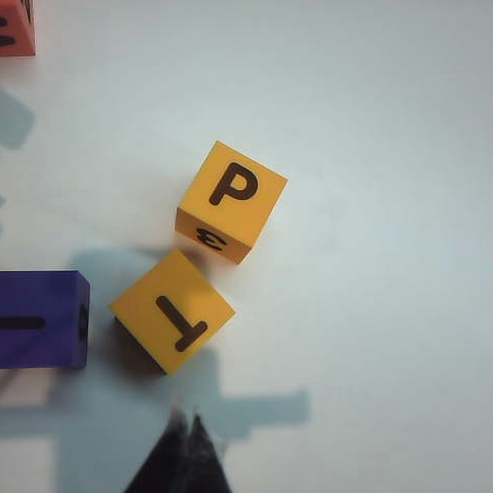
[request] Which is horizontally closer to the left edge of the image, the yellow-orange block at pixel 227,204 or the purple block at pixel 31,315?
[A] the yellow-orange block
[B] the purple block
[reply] B
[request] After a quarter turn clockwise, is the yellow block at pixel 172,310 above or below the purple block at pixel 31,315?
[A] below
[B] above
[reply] A
